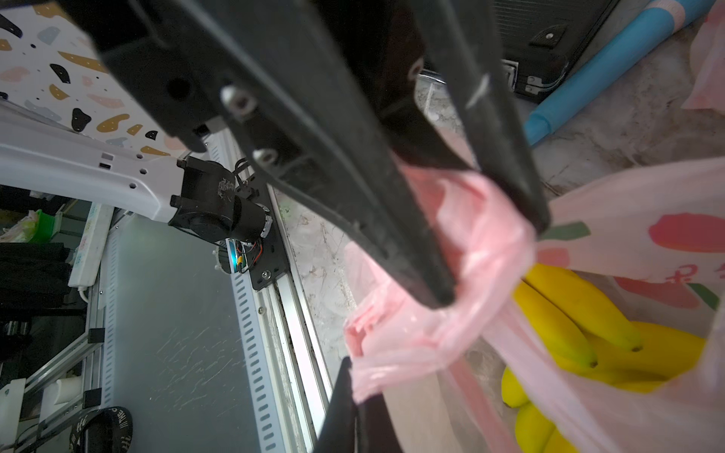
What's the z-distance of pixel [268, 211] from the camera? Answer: ~435mm
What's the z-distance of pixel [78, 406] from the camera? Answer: ~497mm
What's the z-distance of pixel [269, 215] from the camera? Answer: ~431mm
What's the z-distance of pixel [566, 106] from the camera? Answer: ~268mm
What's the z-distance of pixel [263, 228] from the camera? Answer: ~415mm
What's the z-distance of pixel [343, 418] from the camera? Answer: ~66mm
